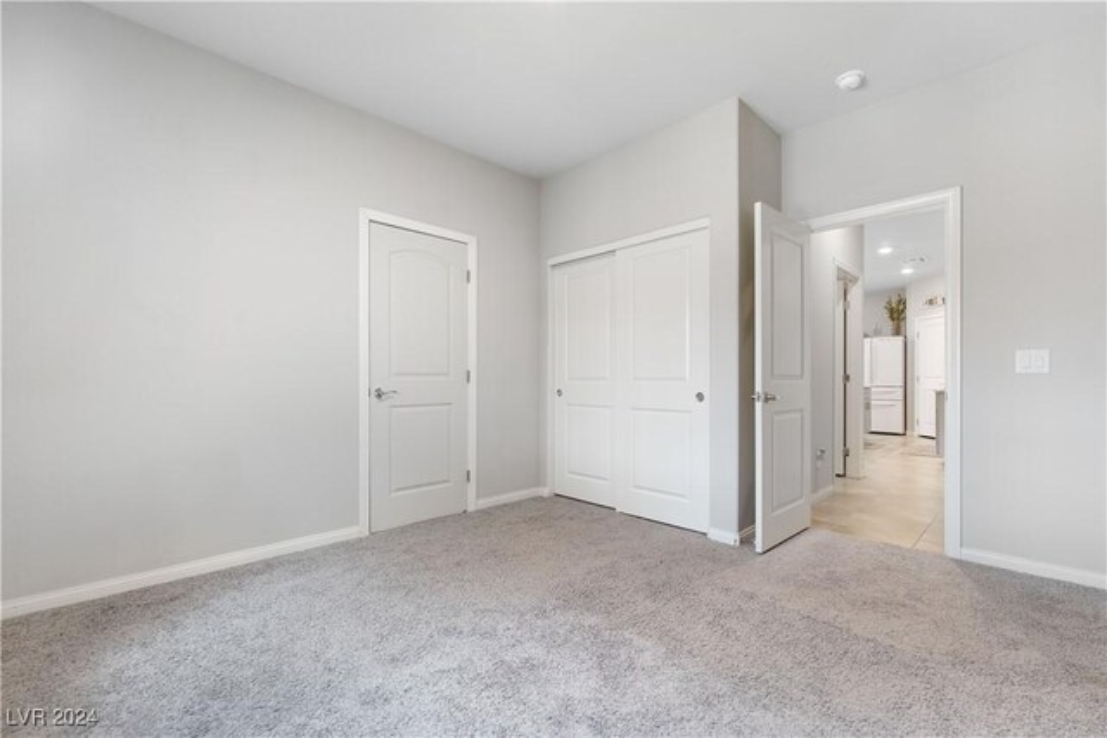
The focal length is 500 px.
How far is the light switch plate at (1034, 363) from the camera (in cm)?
256.7
